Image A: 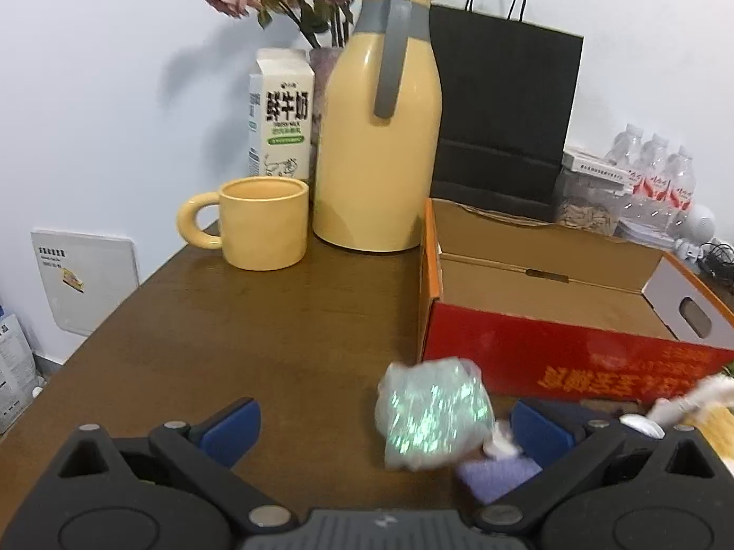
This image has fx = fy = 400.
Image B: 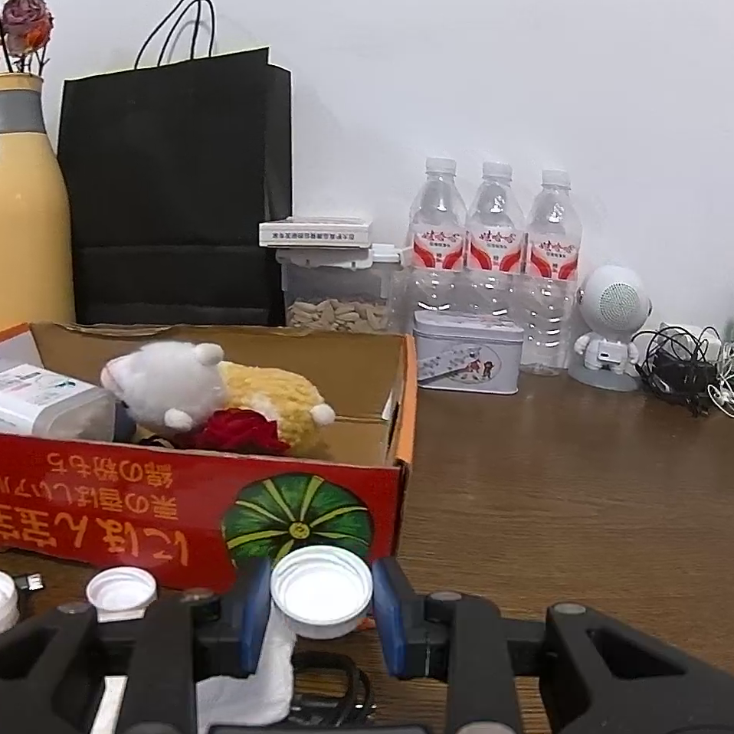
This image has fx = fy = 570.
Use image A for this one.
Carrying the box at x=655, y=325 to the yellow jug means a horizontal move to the left in the frame.
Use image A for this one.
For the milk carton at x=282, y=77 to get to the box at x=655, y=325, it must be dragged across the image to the right.
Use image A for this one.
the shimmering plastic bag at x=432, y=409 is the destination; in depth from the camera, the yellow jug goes closer
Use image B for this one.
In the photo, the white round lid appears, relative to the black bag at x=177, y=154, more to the right.
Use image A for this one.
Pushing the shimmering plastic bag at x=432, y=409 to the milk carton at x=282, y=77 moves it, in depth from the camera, farther
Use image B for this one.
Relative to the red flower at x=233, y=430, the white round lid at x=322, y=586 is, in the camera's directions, 45 mm right, 35 mm down and 165 mm back.
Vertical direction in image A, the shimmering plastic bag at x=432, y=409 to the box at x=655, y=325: up.
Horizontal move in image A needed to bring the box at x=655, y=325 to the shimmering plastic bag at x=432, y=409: left.
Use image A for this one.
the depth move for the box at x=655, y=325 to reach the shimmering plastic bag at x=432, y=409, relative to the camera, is closer
